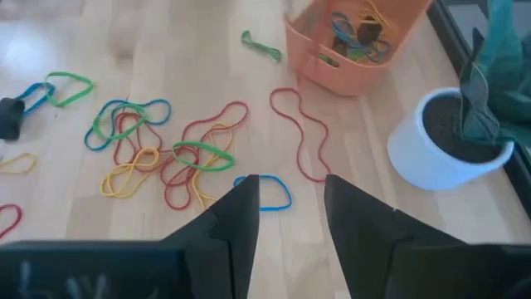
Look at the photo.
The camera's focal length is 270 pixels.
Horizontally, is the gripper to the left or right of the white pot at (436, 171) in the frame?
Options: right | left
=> left
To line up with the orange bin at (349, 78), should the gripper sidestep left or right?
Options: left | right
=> right
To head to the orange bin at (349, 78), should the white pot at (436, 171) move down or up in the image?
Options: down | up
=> up
